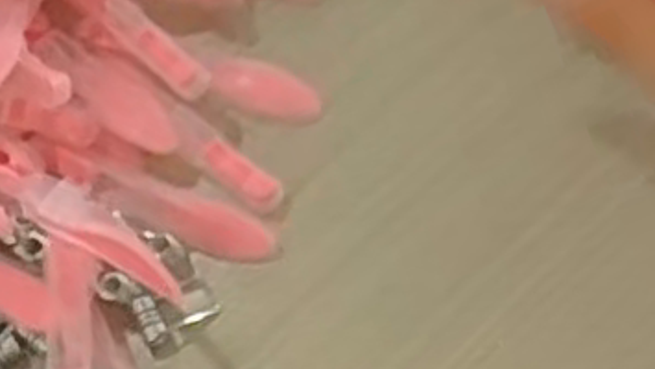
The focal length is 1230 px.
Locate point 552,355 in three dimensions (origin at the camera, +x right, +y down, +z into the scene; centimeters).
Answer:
(6.2, 4.7, 33.5)

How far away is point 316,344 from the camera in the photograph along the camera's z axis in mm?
346

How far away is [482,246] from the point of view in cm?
35.0

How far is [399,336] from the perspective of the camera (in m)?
0.344

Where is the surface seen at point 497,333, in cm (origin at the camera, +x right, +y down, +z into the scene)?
(4.7, 4.1, 34.0)

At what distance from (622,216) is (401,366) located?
75 millimetres

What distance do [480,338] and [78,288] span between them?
0.367 ft

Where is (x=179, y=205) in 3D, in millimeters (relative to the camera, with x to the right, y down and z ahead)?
(-42, 6, 356)

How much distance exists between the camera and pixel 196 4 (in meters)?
0.381

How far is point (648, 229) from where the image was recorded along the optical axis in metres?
0.342

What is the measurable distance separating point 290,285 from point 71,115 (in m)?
0.081

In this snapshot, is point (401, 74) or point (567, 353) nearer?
point (567, 353)

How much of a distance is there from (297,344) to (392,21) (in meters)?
0.106

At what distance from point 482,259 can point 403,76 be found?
6.3cm

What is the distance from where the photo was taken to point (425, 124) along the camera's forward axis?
1.201 feet

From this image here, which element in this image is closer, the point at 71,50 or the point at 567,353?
the point at 567,353

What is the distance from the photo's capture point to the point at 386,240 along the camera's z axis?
35.5cm

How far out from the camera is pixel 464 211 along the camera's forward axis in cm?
35.4

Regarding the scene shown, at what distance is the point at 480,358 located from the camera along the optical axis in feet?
1.109
